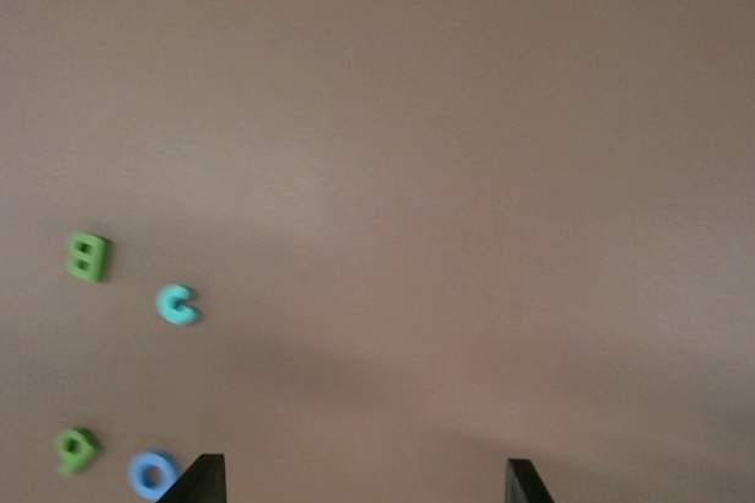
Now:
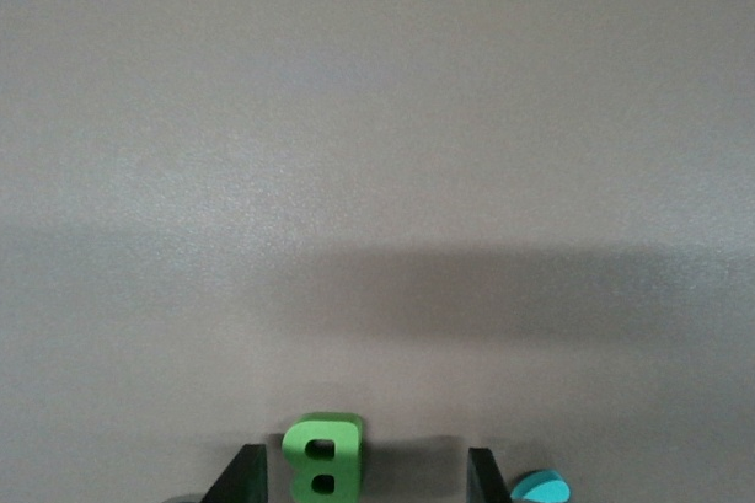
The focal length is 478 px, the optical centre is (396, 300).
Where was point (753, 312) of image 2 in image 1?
[289, 223]
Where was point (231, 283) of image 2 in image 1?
[65, 163]
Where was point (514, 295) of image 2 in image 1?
[182, 192]
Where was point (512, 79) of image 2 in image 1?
[198, 89]
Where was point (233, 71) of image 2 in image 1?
[83, 66]
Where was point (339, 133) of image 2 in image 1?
[122, 102]
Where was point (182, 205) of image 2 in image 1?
[52, 123]
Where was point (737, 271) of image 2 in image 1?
[285, 200]
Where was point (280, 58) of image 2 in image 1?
[103, 64]
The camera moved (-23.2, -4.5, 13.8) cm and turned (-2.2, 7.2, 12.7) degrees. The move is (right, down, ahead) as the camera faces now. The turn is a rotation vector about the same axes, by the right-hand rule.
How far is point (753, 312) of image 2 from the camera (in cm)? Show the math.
Same point in image 1: (289, 223)
Lens distortion: small
With the camera's turn undone = (289, 223) rotated by (2.2, -7.2, -12.7) degrees = (206, 234)
Disparity in x = 206 - 753 = -547 px
Pixels from centre = 206 - 396 = -190 px
Depth = (focal length · move right - pixels from centre · move ahead) / disparity = (478 · (-23.2) - (-190) · 13.8) / (-547) = (-11089.6 - (-2622)) / (-547) = -8467.6 / (-547) = 15.5 cm
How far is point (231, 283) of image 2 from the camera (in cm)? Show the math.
Same point in image 1: (65, 163)
Lens distortion: small
With the camera's turn undone = (65, 163) rotated by (2.2, -7.2, -12.7) degrees = (-65, 220)
Disparity in x = -65 - 231 = -296 px
Pixels from centre = -65 - 396 = -461 px
Depth = (focal length · move right - pixels from centre · move ahead) / disparity = (478 · (-23.2) - (-461) · 13.8) / (-296) = (-11089.6 - (-6361.8)) / (-296) = -4727.8 / (-296) = 16.0 cm
